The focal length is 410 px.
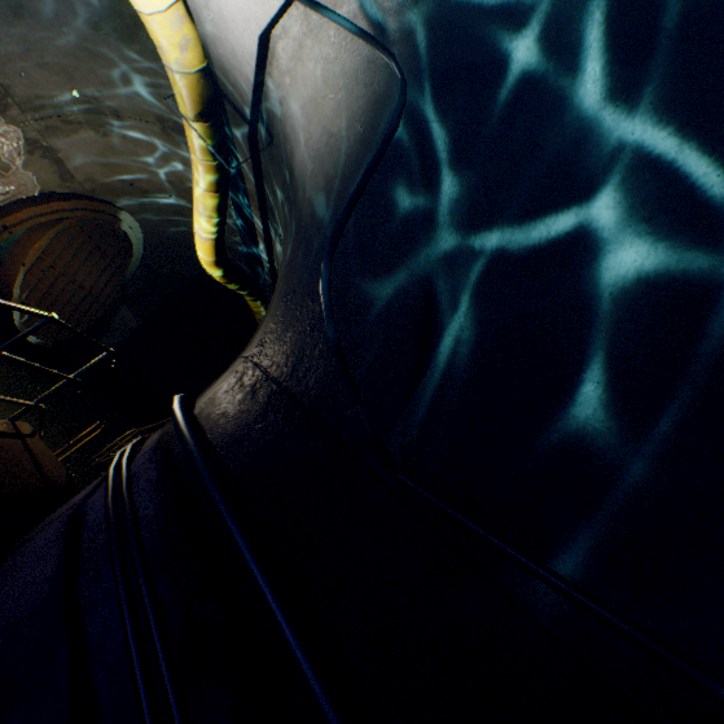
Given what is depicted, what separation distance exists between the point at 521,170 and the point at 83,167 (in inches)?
279

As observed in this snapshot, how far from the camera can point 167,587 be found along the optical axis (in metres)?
1.93

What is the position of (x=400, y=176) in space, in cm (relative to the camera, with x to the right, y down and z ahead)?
(21, -100, 227)

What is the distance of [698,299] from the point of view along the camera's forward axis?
3.79 feet

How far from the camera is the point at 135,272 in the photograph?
370 inches

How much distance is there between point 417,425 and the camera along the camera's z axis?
1.82m

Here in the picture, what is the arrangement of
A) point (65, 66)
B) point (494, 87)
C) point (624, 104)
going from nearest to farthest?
point (624, 104) < point (494, 87) < point (65, 66)

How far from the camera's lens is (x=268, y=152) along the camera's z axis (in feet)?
14.5

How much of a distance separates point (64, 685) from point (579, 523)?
7.28 feet

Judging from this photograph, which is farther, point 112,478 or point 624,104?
point 112,478

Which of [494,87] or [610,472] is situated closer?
[610,472]

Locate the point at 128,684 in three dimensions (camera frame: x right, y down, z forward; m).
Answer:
(-0.95, 1.31, 1.68)

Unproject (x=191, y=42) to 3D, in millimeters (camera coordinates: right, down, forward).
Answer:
(-1481, -2784, 3789)

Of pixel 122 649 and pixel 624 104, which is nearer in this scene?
pixel 624 104

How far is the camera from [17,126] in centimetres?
552

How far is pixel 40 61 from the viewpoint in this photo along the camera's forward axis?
494 centimetres

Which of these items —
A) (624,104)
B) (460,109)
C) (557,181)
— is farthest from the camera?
(460,109)

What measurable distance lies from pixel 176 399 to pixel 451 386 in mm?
2325

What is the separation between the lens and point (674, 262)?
1.22 metres

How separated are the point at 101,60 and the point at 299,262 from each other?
4.06 meters

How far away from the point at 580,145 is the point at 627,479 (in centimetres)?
116

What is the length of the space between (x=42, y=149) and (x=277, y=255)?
3.33 m

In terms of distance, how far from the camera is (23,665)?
1.94 metres
